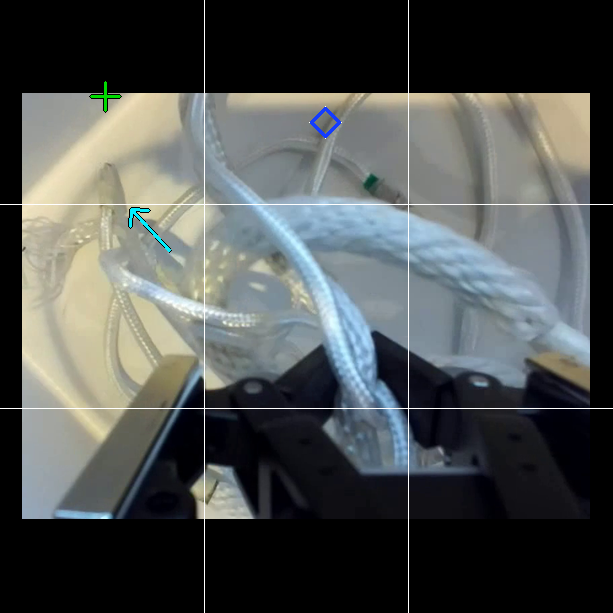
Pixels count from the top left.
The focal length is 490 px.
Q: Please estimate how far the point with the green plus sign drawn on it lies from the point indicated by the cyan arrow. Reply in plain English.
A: 5.4 centimeters
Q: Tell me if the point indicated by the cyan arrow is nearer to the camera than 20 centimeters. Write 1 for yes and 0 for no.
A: 0
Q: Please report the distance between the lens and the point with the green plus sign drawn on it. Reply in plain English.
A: I'd estimate 22.9 centimeters.
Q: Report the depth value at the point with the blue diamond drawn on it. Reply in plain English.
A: I'd say 24.4 centimeters.
